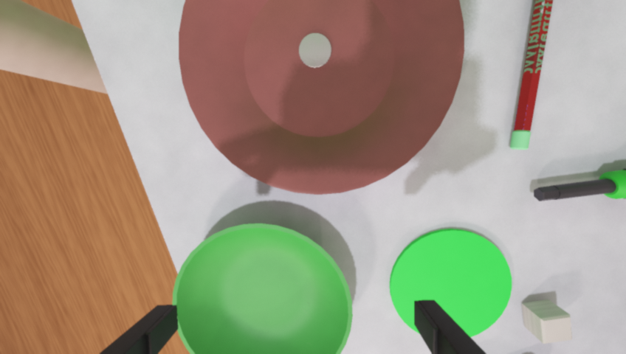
### What distance is the coaster seen at (452, 279) from the camera at?
18.9 centimetres

### The cube seen at (547, 321) is how far from the camera?
17.4 centimetres

### Work out how far the screwdriver seen at (604, 185) is from the camera's viewpoint.
16.6 centimetres

### Let me know the depth of the plate seen at (328, 105).
17.8 centimetres

### Tell me the distance from the camera to the bowl seen at (262, 295).
19.9 centimetres

### How far is the pencil seen at (531, 74) from me, looking through this camera?
16.4 centimetres

### How far away from the viewer does the coin seen at (314, 50) sit?
17.1 centimetres

